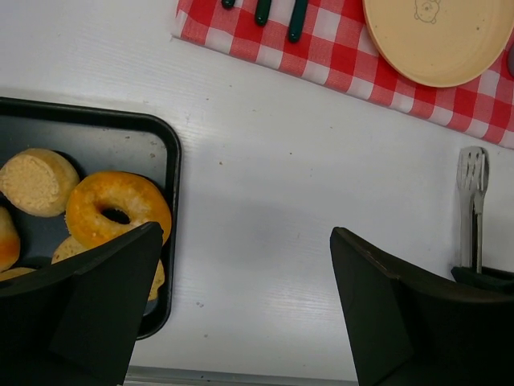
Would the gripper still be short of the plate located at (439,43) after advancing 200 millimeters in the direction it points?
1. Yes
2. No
1
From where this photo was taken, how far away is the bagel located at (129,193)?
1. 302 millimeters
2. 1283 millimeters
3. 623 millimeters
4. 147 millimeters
1
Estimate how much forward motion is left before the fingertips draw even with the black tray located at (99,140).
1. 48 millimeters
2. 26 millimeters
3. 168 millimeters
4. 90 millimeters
3
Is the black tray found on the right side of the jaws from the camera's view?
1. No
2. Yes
1
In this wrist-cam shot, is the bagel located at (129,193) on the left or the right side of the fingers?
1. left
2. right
1
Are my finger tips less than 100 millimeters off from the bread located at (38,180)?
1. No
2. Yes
1
